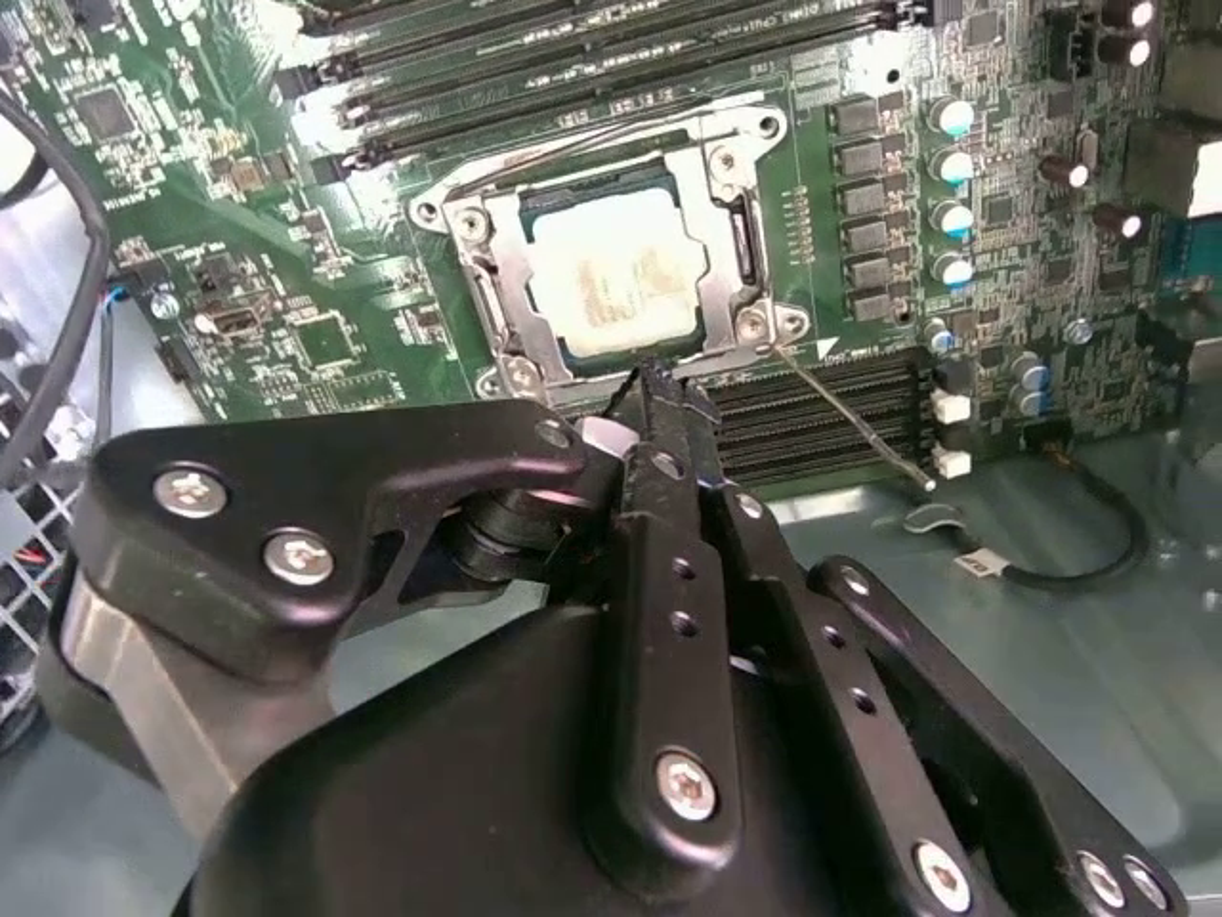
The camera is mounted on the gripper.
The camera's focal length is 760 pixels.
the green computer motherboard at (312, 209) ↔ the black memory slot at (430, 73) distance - 5.1 cm
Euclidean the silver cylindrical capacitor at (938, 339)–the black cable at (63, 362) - 23.4 cm
